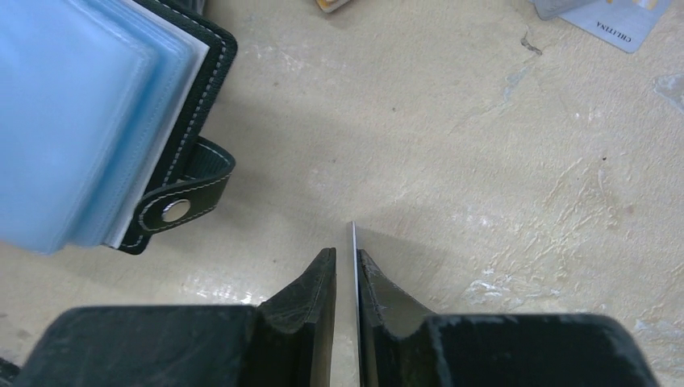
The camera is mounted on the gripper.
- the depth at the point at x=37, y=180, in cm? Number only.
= 11.5
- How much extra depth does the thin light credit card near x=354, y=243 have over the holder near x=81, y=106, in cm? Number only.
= 7.4
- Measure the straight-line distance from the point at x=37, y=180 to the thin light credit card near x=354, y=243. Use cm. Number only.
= 12.8
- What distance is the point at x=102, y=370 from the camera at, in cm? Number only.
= 3.0
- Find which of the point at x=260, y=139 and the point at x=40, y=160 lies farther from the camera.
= point at x=260, y=139
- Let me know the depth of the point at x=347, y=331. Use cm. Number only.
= 18.2
